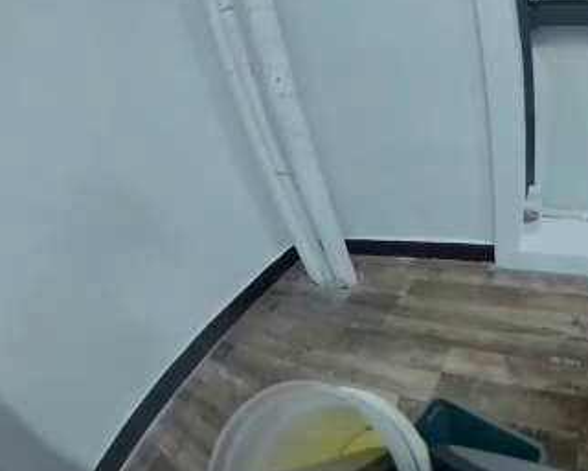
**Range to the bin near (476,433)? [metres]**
roughly 0.242 m

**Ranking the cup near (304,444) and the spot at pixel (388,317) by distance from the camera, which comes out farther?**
the spot at pixel (388,317)

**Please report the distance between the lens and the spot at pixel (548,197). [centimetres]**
roughly 86.6 cm

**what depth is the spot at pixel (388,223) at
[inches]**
roughly 44.8 in

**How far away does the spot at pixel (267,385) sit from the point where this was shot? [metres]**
roughly 0.864 m

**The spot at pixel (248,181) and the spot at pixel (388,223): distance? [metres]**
roughly 0.675 m

